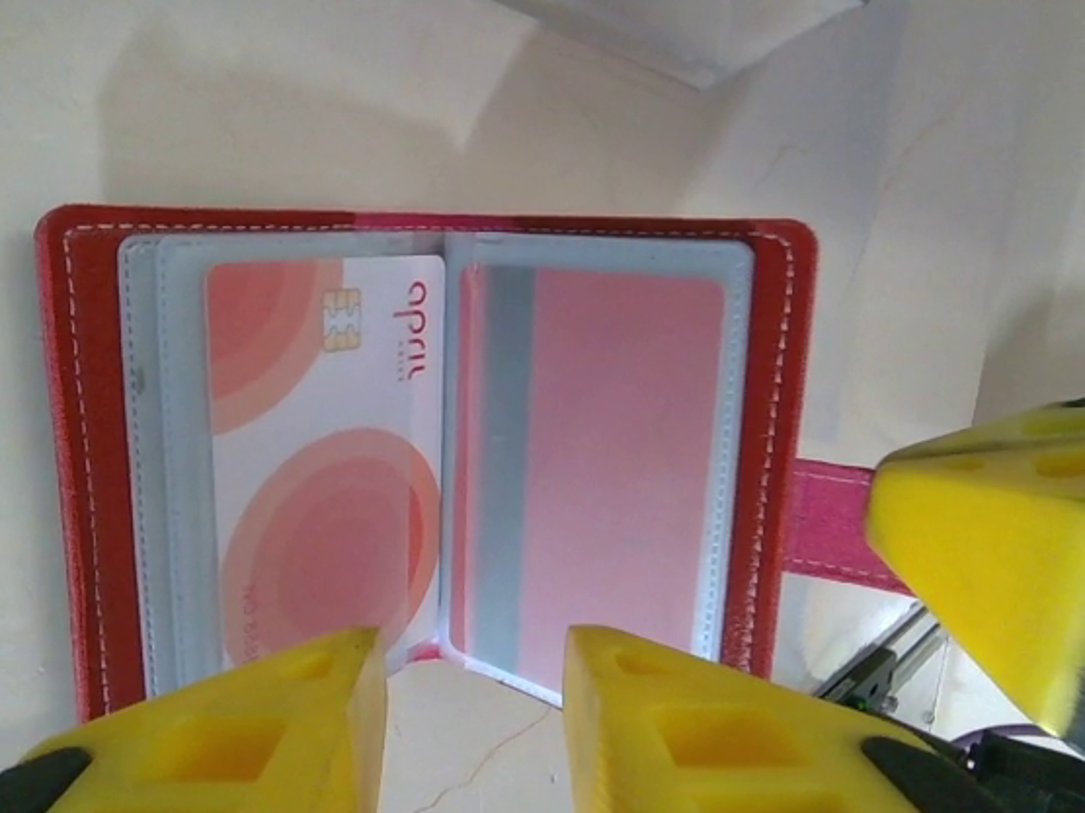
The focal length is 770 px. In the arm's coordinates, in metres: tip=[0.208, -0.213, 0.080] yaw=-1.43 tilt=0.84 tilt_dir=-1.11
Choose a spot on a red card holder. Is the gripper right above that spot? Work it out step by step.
Red card holder: pixel (80, 234)
Where the gripper would land: (254, 547)
Offset right in the picture: about -0.020 m
Offset up in the picture: about 0.051 m
Picture right, in the arm's axes = (cos(yaw), sin(yaw)) = (cos(-1.43), sin(-1.43)) = (0.140, -0.990)
Picture up, in the arm's axes = (-sin(yaw), cos(yaw)) = (0.990, 0.140)
Move = offset right * picture right + offset up * picture up = -0.020 * (0.140, -0.990) + 0.051 * (0.990, 0.140) = (0.048, 0.027) m
Goal = tip + move = (0.208, -0.213) + (0.048, 0.027) = (0.256, -0.186) m
Distance to move = sqrt(0.048^2 + 0.027^2) = 0.055 m
Lined up (within 0.02 m)? 0.055 >= 0.02, so no
